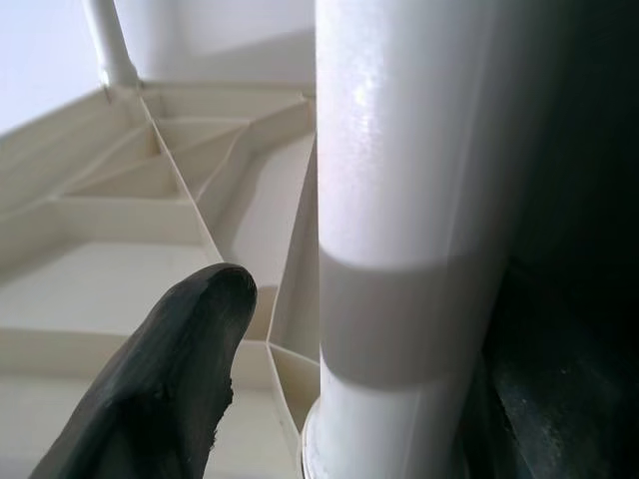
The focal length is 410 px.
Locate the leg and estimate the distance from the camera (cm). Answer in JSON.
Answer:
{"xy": [408, 201], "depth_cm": 5.9}

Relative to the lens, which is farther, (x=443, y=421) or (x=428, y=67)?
(x=443, y=421)

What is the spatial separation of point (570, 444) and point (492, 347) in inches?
0.77

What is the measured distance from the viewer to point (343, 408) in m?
0.084

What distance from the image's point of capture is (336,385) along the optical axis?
0.083m

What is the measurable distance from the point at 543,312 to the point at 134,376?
0.213ft

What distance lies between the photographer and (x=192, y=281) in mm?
80

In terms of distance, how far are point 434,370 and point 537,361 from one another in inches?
0.68

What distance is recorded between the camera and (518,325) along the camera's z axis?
0.070 meters

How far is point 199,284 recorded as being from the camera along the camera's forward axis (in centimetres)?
7.7

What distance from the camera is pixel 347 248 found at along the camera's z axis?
6.6 cm

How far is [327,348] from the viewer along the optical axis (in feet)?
0.264

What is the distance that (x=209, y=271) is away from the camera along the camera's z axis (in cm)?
8.5

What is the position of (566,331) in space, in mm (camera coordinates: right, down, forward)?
(40, 15, 63)

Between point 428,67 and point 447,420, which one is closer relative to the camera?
point 428,67

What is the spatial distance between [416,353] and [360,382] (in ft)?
0.047

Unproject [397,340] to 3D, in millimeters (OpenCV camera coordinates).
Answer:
(14, 18, 68)
